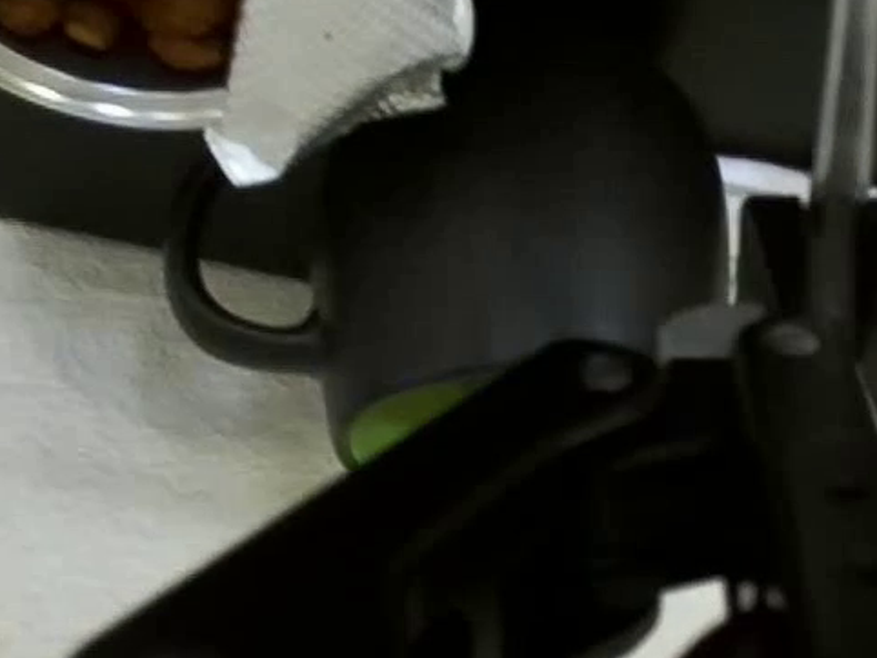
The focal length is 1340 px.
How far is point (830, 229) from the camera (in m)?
0.158
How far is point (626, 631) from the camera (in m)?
0.123
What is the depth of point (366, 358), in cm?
29.0
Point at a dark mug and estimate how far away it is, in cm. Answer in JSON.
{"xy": [526, 202], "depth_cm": 29.2}
